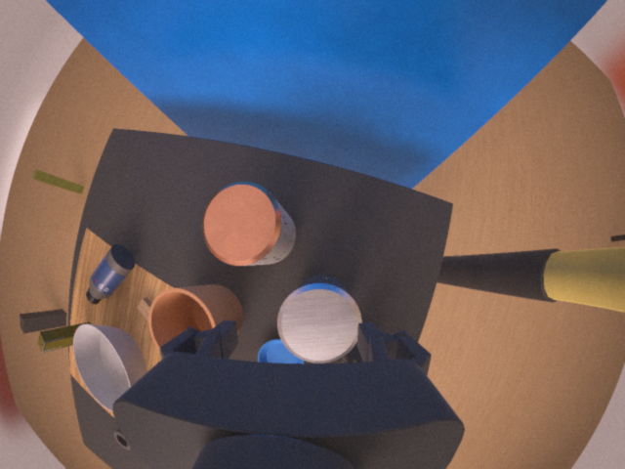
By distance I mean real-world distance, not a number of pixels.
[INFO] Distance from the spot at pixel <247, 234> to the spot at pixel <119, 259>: 0.25 metres
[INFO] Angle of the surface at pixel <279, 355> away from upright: 90 degrees
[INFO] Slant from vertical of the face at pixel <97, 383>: 15 degrees
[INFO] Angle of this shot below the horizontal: 83 degrees
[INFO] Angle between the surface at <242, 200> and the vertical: 90 degrees
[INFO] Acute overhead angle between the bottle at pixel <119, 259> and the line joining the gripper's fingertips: 39 degrees
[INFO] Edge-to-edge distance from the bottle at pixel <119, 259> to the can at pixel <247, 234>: 0.18 metres
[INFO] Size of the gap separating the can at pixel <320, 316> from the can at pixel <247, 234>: 0.04 metres
